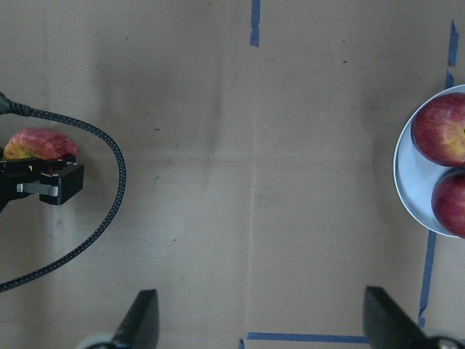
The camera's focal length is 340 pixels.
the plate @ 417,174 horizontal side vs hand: right
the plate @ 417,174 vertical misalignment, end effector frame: up by 3.2 cm
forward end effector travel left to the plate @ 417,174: 25.9 cm
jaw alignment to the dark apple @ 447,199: right by 22.7 cm; up by 0.8 cm
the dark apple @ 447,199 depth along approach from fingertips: 22.3 cm
